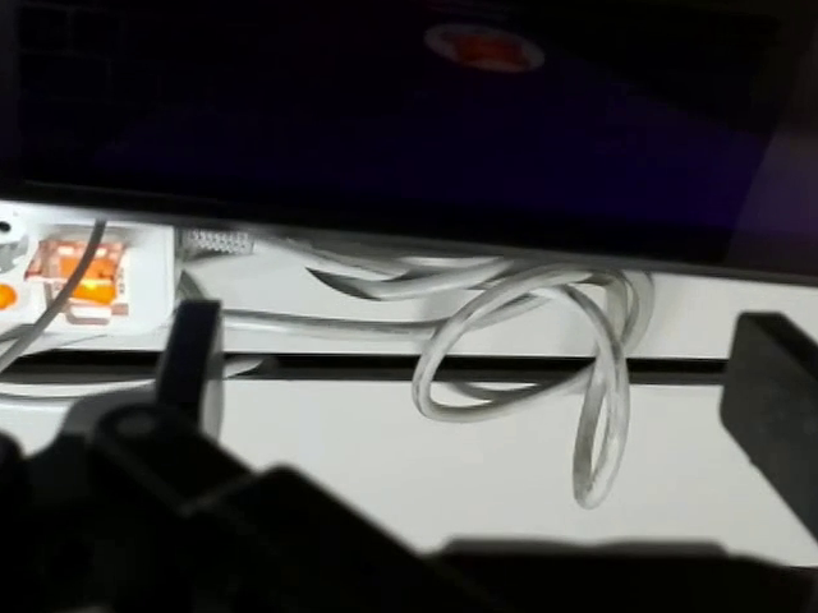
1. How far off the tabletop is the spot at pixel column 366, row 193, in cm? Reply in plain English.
Its height is 20.2 cm.
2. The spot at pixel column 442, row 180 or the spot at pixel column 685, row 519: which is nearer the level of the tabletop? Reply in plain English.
It's the spot at pixel column 685, row 519.
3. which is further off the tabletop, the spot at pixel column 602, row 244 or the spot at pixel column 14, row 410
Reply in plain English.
It's the spot at pixel column 602, row 244.
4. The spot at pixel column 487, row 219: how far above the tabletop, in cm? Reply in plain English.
It's 20.7 cm up.
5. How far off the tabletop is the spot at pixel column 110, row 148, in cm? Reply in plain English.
It's 19.6 cm up.
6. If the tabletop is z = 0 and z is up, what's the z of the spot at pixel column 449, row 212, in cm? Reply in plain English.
It's 20.5 cm up.
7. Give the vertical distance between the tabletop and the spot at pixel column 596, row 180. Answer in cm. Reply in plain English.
Its height is 19.0 cm.
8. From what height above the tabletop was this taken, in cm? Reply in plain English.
The camera is at 33.1 cm.
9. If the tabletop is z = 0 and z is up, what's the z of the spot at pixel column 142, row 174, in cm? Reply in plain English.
Its height is 20.3 cm.
